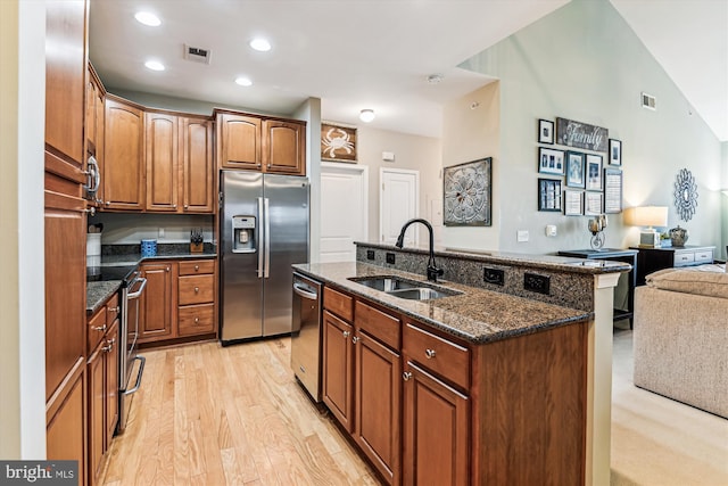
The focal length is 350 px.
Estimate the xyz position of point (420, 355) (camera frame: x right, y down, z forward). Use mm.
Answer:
(222, 444, 1383)

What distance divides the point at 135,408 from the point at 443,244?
11.1 ft

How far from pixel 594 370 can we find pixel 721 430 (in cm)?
164

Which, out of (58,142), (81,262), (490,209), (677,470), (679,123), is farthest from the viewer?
(679,123)

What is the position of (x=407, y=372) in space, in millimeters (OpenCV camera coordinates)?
(182, 539, 1456)

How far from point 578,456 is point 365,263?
6.61 ft

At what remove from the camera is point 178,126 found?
12.3ft

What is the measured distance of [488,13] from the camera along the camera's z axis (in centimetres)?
244

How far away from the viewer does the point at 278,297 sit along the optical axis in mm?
3908

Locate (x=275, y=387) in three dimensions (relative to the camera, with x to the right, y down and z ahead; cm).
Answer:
(-69, 114, 276)

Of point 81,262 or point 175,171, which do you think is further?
point 175,171

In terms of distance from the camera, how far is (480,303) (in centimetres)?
159

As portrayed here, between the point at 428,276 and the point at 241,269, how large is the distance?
2.26 metres

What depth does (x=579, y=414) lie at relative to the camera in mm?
1413

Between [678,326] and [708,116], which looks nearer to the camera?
[678,326]

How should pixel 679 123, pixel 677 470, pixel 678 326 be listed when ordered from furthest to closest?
pixel 679 123 → pixel 678 326 → pixel 677 470

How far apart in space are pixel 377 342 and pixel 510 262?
0.77 meters

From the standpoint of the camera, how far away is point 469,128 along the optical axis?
12.5 ft

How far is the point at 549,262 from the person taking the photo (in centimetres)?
162

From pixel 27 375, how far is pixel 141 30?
2794 millimetres

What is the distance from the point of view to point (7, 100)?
2.11ft

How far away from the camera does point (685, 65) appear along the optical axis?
202 inches

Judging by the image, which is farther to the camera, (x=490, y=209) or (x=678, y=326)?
(x=490, y=209)
